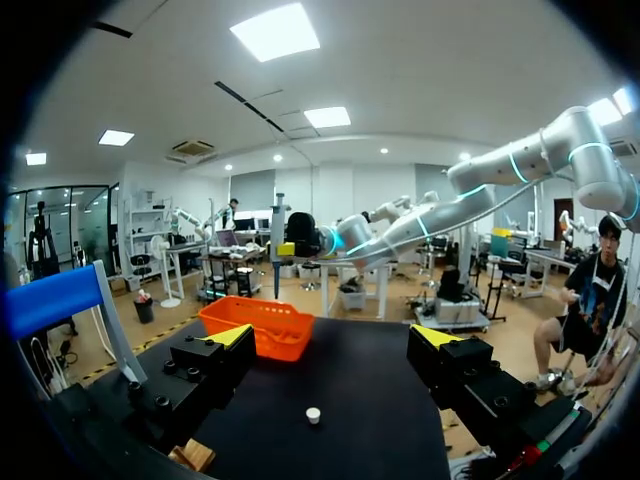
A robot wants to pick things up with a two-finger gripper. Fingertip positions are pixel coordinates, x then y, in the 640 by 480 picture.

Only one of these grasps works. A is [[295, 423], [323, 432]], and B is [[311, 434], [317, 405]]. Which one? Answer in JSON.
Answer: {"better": "B", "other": "slips"}

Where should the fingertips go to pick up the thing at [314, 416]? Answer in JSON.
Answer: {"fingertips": [[300, 419], [326, 418]]}

